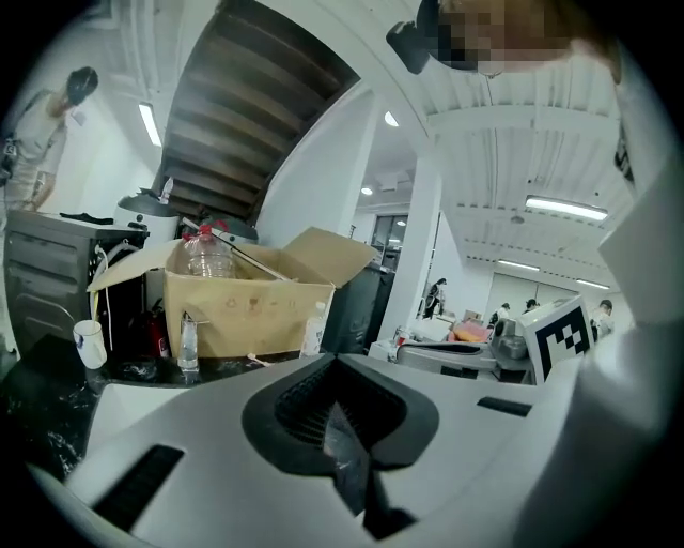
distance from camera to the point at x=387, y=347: 96.6 cm
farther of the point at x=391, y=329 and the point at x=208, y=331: the point at x=391, y=329
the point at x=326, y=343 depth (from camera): 114.5 cm
